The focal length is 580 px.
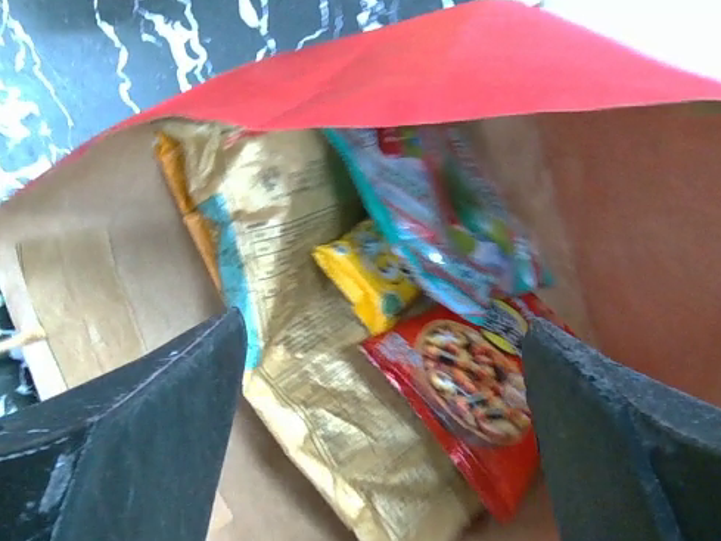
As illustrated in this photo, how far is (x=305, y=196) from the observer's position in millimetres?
292

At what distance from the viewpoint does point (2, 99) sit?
286mm

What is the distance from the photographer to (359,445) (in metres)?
0.31

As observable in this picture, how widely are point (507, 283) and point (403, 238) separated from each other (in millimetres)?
75

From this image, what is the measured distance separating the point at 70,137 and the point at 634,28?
51.6 centimetres

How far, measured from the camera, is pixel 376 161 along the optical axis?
0.29 m

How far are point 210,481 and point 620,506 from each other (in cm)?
8.3

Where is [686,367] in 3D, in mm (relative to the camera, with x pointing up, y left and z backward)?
(-50, -167, -287)

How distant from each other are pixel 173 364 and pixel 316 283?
8.00 inches

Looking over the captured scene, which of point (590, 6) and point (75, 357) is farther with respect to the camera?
point (590, 6)

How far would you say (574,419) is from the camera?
10.6 centimetres

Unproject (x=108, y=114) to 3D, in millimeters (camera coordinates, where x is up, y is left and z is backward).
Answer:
(84, 135, -314)

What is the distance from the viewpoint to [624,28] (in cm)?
55.8

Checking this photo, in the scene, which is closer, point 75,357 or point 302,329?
point 75,357

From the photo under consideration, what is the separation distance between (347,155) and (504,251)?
107 millimetres

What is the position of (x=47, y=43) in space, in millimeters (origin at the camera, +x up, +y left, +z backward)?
(117, 161, -301)

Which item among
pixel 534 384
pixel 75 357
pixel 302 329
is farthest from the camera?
pixel 302 329

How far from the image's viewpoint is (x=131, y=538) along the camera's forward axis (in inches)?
3.50

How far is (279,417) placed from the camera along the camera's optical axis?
0.955 ft

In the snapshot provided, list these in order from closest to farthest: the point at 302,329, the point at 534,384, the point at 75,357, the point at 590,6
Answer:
1. the point at 534,384
2. the point at 75,357
3. the point at 302,329
4. the point at 590,6

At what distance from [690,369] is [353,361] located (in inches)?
6.81

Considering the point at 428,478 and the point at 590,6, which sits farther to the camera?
the point at 590,6

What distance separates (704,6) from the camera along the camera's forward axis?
0.50 m
